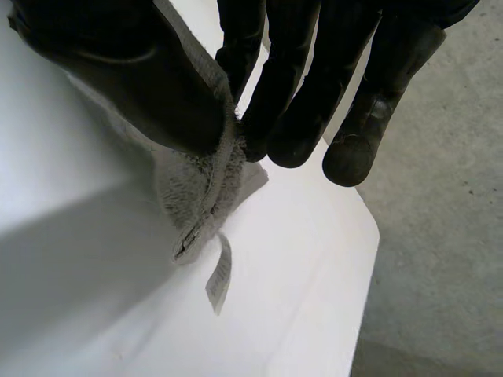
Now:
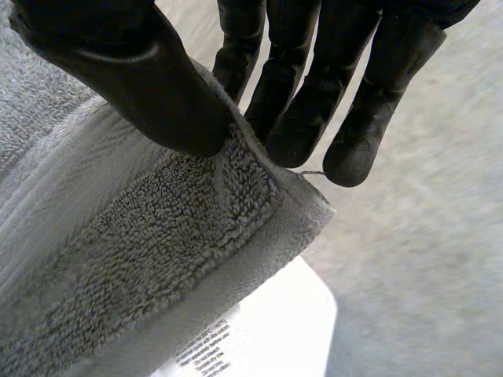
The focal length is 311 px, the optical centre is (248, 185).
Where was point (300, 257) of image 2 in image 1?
hidden
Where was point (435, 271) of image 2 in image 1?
[489, 213]
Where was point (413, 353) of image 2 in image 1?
[444, 287]
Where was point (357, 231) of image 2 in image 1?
[419, 165]
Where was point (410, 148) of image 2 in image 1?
[501, 82]
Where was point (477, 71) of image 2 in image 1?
out of view
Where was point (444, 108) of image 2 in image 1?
out of view
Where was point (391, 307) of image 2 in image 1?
[433, 242]
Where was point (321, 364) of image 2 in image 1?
[369, 276]
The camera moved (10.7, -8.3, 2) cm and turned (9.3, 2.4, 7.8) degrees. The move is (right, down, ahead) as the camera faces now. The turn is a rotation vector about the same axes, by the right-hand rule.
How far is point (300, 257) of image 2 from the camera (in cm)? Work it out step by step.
Same point in image 1: hidden, so can't triangulate
Estimated depth: about 75.3 cm
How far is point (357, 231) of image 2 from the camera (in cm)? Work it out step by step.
Same point in image 1: (419, 165)
Lens distortion: small
With the camera's turn undone = (419, 165) rotated by (-9.3, -2.4, -7.8) degrees = (401, 194)
Shift in x = 401 - 357 = 44 px
Pixels from centre = 401 - 248 = 153 px
Depth = (focal length * move right - pixels from centre * move ahead) / shift = (311 * 10.7 - 153 * 2) / 44 = (3327.7 - 306) / 44 = 3021.7 / 44 = 68.7 cm
